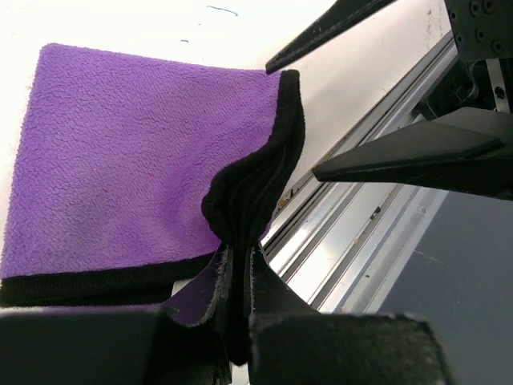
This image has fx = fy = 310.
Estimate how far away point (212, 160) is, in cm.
17.6
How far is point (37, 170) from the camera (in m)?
0.146
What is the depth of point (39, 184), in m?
0.145
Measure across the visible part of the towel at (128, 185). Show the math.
Physical size ≈ 12.3 cm
Edge pixels: (13, 173), (276, 202)
Size in the image = sqrt((276 - 13)^2 + (202 - 173)^2) = 265 px
